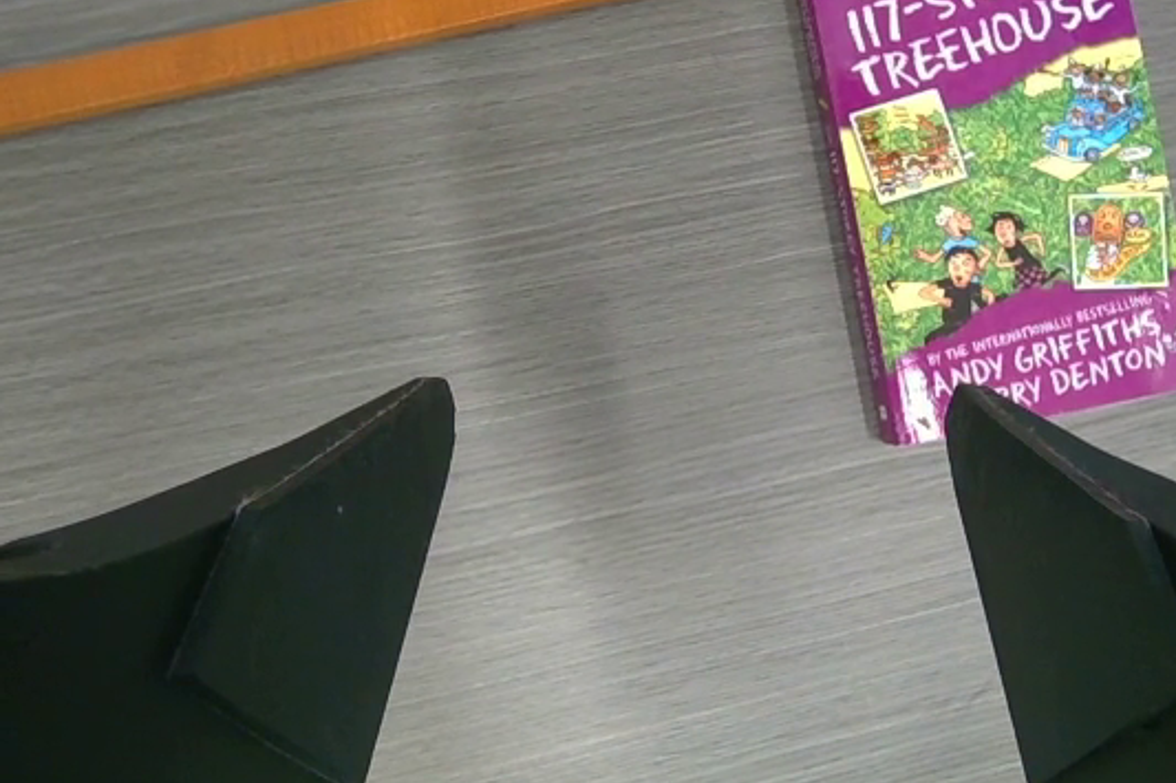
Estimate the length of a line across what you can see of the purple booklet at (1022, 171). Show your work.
Actual span ≈ 13.1 cm
Edges: (843, 206), (1162, 145)
Span in the image = sqrt((1162 - 843)^2 + (206 - 145)^2) = 325 px
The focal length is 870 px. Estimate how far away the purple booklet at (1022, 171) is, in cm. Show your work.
Distance from the camera = focal length * actual span / span in the image = 870 * 13.1 / 325 = 35.1 cm
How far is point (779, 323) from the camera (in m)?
0.35
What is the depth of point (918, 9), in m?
0.34
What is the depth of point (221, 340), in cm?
32.9
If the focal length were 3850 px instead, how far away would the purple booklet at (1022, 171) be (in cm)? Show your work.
Distance from the camera = focal length * actual span / span in the image = 3850 * 13.1 / 325 = 155.2 cm
